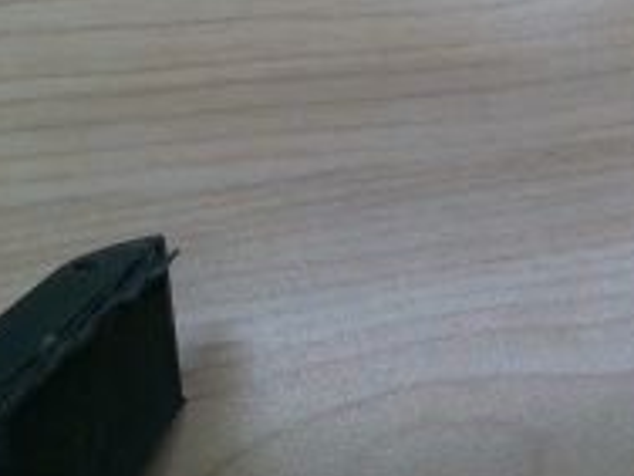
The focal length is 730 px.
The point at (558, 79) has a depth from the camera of 121 millimetres.
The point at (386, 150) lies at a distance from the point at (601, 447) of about 56 millimetres.
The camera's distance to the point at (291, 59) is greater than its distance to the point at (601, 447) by 36 millimetres.
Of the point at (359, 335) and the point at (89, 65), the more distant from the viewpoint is the point at (89, 65).
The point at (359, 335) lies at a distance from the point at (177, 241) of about 33 millimetres.
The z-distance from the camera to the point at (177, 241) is 117 millimetres.
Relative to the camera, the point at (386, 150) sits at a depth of 119 millimetres.
